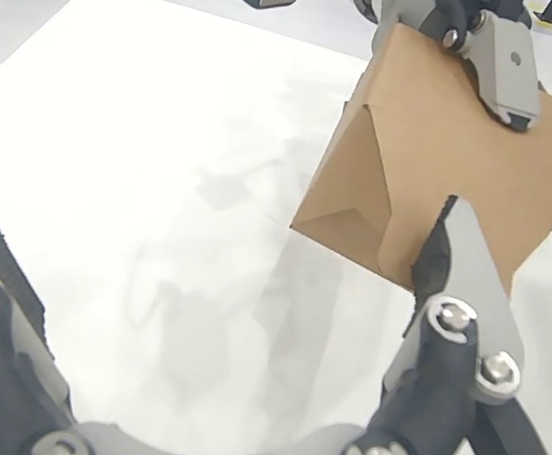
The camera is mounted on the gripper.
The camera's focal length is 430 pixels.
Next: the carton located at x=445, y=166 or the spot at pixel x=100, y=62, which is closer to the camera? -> The carton located at x=445, y=166.
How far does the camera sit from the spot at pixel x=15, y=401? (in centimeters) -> 6.2 cm.
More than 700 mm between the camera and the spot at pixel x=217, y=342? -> No.
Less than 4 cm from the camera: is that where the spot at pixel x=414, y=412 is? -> No.
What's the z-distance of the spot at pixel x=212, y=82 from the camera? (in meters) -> 0.464 m.
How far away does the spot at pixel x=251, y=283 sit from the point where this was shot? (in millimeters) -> 321 mm.
